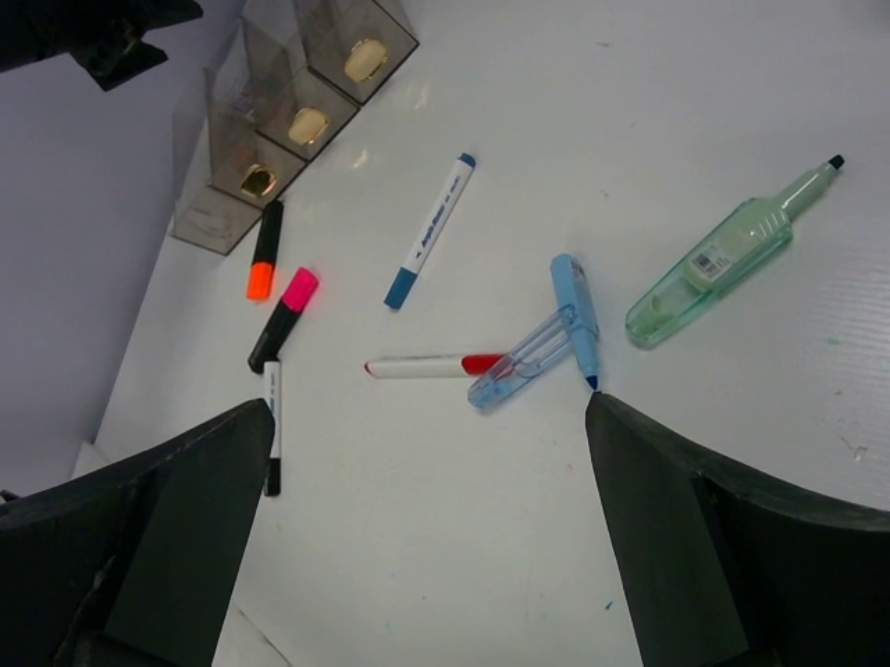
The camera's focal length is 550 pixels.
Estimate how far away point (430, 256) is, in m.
0.395
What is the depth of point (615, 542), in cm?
12.7
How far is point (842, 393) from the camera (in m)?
0.216
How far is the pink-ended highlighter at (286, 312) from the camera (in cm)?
50.7
